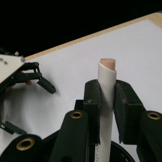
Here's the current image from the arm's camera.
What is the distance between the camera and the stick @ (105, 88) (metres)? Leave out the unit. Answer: 0.094
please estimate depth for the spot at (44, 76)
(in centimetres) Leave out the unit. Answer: 36.1
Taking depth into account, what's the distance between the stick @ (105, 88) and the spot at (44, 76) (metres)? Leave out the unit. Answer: 0.287
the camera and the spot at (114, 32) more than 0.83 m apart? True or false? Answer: False.
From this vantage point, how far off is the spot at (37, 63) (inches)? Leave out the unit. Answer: 12.0
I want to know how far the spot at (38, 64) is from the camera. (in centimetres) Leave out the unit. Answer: 30.5
